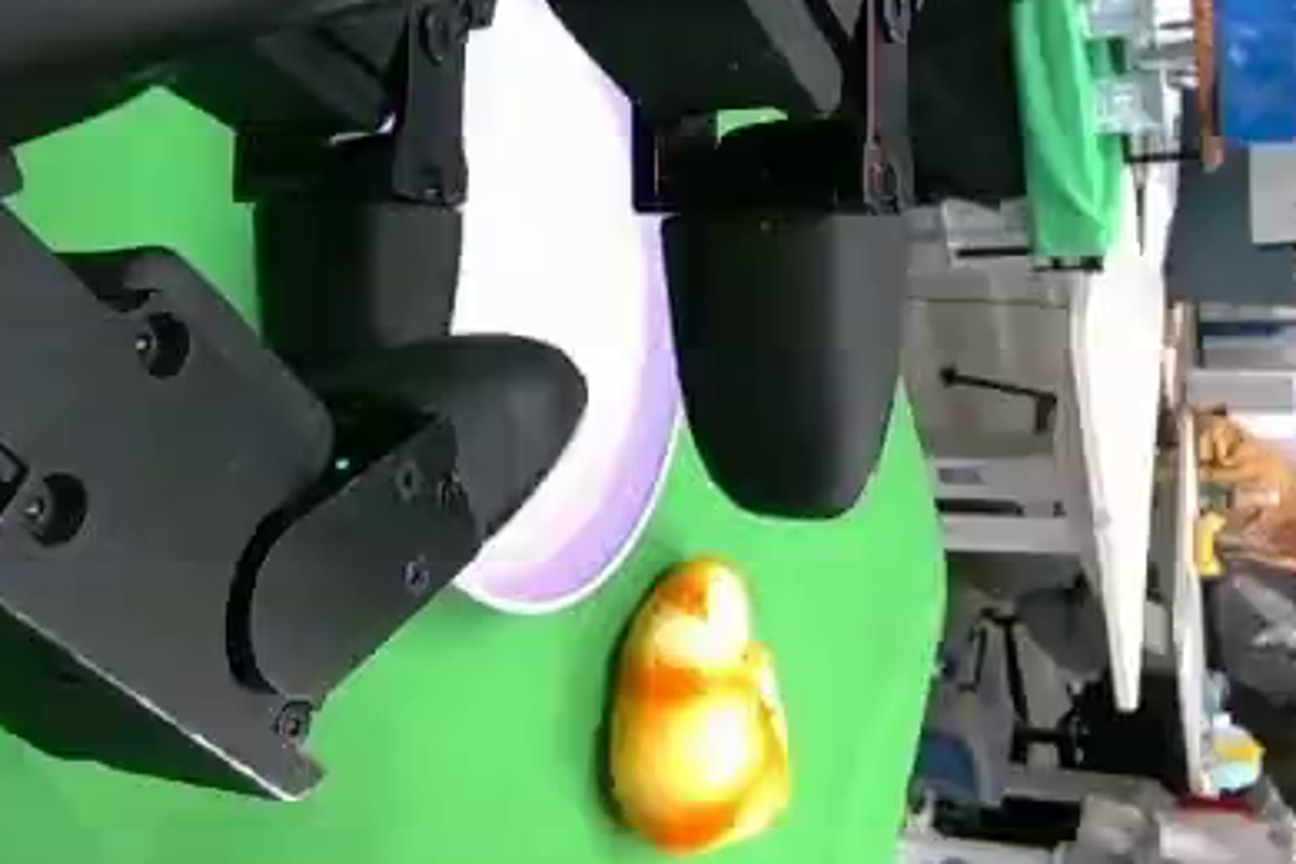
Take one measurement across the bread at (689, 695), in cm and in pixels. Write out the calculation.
Real size ≈ 10.0 cm
Edges: (677, 565), (705, 853)
Apparent size = √((705 - 677)² + (853 - 565)²) = 289 px
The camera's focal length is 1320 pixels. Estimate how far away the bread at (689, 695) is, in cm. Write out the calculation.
Depth = focal length · real size / apparent size = 1320 · 10.0 / 289 = 45.7 cm
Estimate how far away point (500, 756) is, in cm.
40.0
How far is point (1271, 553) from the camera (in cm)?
277.8
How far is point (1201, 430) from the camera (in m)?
3.115
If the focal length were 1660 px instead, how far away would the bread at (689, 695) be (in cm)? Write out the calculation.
Depth = focal length · real size / apparent size = 1660 · 10.0 / 289 = 57.4 cm
